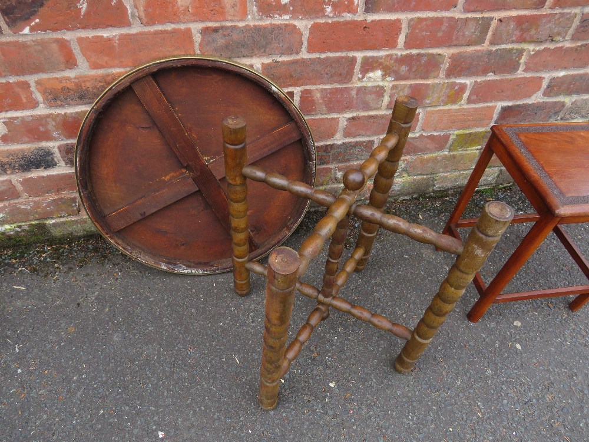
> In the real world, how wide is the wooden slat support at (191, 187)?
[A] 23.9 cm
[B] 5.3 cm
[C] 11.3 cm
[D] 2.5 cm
B
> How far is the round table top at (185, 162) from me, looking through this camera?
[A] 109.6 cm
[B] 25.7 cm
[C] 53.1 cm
A
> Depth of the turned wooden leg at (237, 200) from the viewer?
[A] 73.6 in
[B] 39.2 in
B
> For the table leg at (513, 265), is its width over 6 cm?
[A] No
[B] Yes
A
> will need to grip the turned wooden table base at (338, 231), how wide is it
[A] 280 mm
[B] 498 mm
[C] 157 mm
B
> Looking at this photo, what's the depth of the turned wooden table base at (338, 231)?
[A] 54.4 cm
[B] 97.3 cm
B
